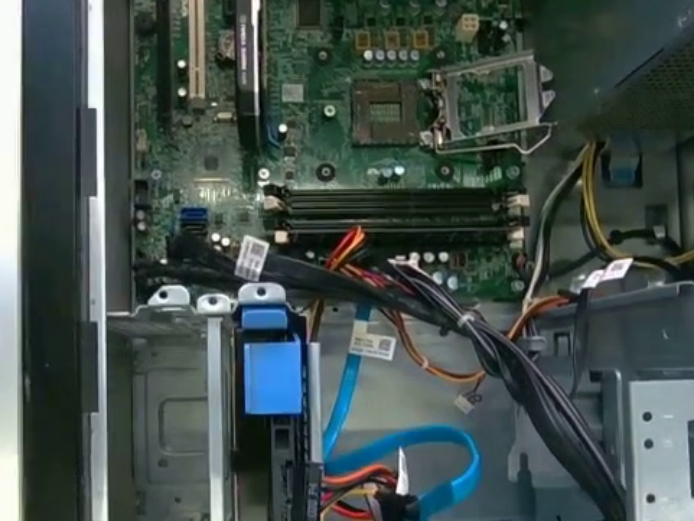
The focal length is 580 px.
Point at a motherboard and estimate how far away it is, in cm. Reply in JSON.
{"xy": [384, 121], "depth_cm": 35.8}
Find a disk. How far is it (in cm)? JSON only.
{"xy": [270, 381], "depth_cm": 21.2}
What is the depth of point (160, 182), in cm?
35.4
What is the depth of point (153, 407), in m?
0.364
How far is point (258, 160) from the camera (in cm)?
35.7
